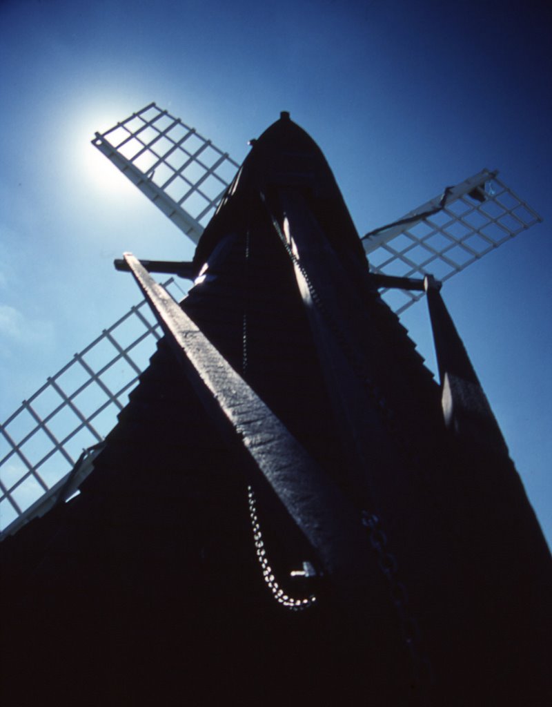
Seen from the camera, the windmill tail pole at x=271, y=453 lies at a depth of 160 in.
